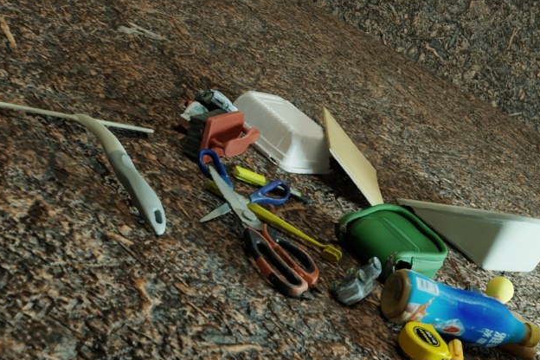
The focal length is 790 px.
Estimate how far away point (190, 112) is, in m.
1.136
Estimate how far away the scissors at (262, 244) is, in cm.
92.9
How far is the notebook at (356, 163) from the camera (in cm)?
128.4
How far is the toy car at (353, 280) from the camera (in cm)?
94.2
